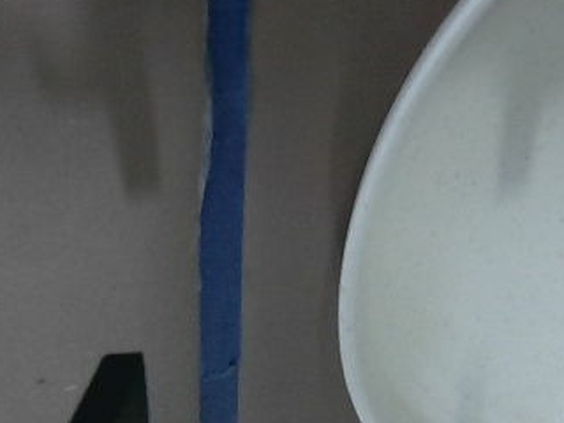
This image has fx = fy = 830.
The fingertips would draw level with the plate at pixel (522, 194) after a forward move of 2.0in.
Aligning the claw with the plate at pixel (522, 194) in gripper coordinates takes 1.6in to the right and 1.0in up.
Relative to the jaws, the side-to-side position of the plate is 1.6in to the right.
